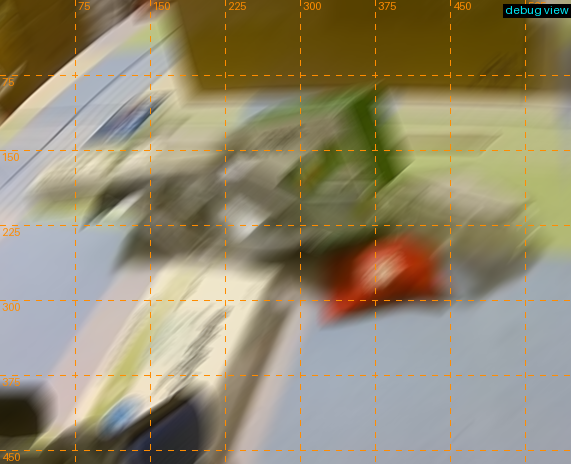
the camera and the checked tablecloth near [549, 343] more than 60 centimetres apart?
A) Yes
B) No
B
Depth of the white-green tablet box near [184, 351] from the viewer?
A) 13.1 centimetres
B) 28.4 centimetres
B
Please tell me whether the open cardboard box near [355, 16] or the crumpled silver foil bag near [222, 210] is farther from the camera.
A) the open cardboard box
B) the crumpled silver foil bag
A
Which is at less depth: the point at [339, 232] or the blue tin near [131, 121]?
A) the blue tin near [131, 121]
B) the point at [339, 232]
B
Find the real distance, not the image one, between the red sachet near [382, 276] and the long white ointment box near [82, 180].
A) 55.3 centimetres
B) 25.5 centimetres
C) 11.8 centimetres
B
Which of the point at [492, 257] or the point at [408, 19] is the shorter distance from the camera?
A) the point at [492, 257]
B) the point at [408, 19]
A
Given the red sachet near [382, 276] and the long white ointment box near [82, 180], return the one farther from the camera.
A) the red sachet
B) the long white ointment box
B
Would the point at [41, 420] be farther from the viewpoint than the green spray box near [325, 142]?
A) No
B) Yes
A
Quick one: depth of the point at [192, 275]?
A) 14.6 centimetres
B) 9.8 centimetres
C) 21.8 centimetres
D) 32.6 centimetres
D
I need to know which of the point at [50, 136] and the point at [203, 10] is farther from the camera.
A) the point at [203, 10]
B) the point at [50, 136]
B
